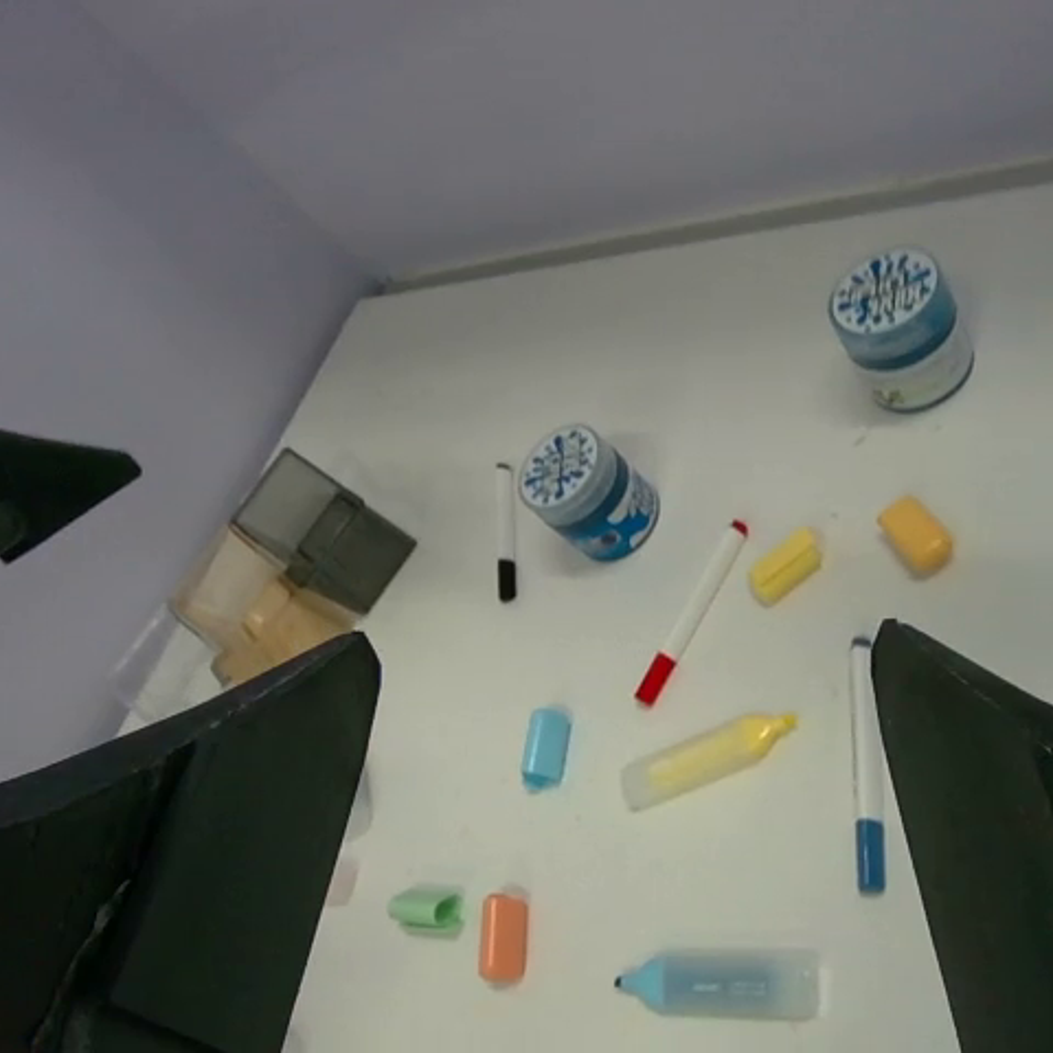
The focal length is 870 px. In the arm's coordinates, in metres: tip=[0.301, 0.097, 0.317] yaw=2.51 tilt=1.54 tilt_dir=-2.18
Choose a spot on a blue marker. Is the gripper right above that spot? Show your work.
Blue marker: pixel (876, 823)
Going straight down, the gripper lands at: (1006, 962)
Error right in the image ≈ -0.042 m
Error up in the image ≈ 0.062 m
Image right, in the arm's axes = (cos(yaw), sin(yaw)) = (cos(2.51), sin(2.51)) = (-0.807, 0.590)
Image up, in the arm's axes = (-sin(yaw), cos(yaw)) = (-0.590, -0.807)
Move = error right · image right + error up · image up = -0.042 · (-0.807, 0.590) + 0.062 · (-0.590, -0.807) = (-0.003, -0.075) m
Goal = tip + move = (0.301, 0.097) + (-0.003, -0.075) = (0.298, 0.022) m
Length of the move = √((-0.003)² + (-0.075)²) = 0.075 m
Lined up (within 0.02 m)? 0.075 ≥ 0.02, so no
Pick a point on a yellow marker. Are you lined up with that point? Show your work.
Yellow marker: pixel (744, 740)
Going straight down, the gripper lands at: (1006, 962)
Error right in the image ≈ -0.101 m
Error up in the image ≈ 0.113 m
Image right, in the arm's axes = (cos(yaw), sin(yaw)) = (cos(2.51), sin(2.51)) = (-0.807, 0.590)
Image up, in the arm's axes = (-sin(yaw), cos(yaw)) = (-0.590, -0.807)
Move = error right · image right + error up · image up = -0.101 · (-0.807, 0.590) + 0.113 · (-0.590, -0.807) = (0.015, -0.151) m
Goal = tip + move = (0.301, 0.097) + (0.015, -0.151) = (0.316, -0.054) m
Length of the move = √(0.015² + (-0.151)²) = 0.152 m
Lined up (within 0.02 m)? 0.152 ≥ 0.02, so no
